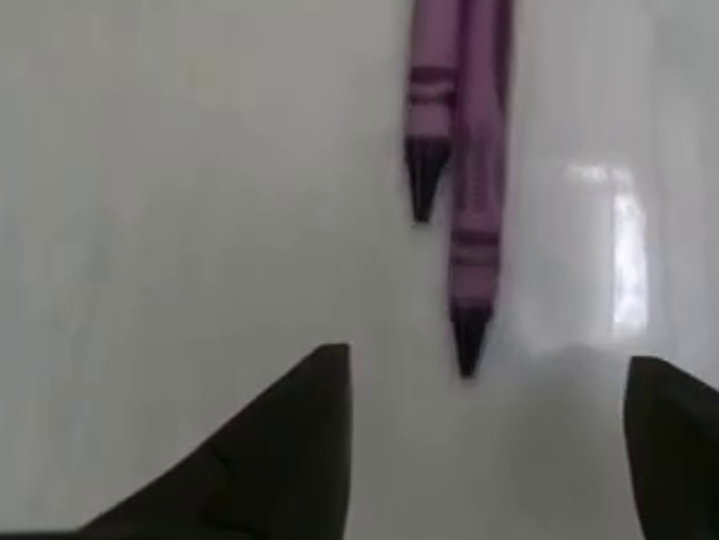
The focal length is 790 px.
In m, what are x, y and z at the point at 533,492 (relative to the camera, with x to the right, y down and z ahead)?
(0.028, 0.036, 0.125)

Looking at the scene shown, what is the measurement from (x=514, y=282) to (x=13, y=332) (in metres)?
0.085

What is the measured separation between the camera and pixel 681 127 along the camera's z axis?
12.9 centimetres

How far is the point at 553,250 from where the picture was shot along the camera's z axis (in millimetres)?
129

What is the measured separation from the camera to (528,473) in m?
0.125

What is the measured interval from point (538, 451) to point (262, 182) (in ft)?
0.210

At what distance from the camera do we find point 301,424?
78mm

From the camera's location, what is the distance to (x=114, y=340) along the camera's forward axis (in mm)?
134

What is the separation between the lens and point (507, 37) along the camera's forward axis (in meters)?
0.132

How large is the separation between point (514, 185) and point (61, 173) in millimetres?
78

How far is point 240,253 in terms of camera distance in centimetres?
13.4

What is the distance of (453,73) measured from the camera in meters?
0.132

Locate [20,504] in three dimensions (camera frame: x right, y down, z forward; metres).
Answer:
(-0.055, 0.038, 0.133)

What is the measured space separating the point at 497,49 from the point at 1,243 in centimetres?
9.1

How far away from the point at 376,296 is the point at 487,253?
2.0cm

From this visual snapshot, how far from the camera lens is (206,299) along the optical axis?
133 mm

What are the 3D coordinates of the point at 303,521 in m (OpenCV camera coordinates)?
(-0.005, 0.023, 0.072)

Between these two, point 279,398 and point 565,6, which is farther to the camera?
point 565,6

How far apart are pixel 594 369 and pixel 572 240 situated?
0.022 m

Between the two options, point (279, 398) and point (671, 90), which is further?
point (671, 90)

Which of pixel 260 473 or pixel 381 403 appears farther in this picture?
pixel 381 403
